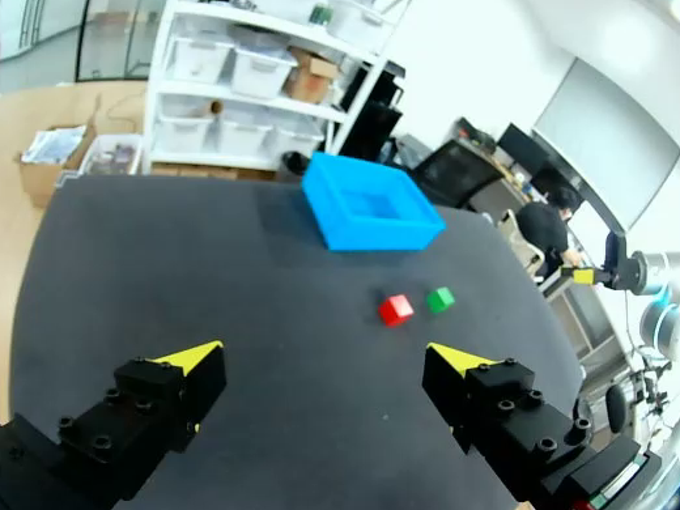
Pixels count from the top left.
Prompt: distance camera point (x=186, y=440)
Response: around 0.062 m

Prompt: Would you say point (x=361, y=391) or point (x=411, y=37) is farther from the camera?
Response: point (x=411, y=37)

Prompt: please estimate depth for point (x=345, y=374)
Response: around 0.288 m

